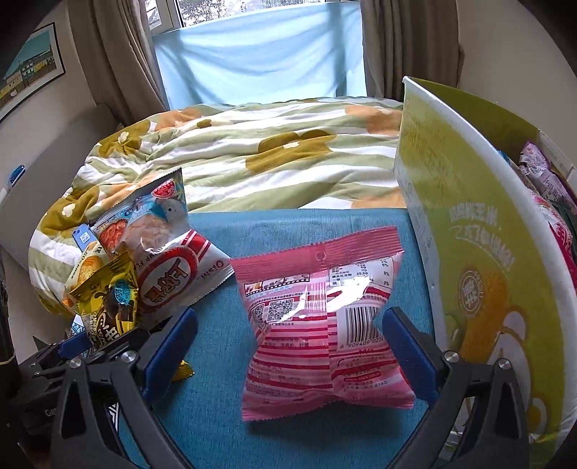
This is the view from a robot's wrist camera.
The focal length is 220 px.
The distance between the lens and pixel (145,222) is 0.154 m.
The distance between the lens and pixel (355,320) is 0.107 m.
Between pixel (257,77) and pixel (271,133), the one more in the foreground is pixel (271,133).
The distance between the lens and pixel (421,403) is 0.111 m.
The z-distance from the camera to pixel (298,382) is 0.102 m.
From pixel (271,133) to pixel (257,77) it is 0.701 m.
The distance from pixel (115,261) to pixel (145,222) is 0.042 m.
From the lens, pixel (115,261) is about 0.137 m away.
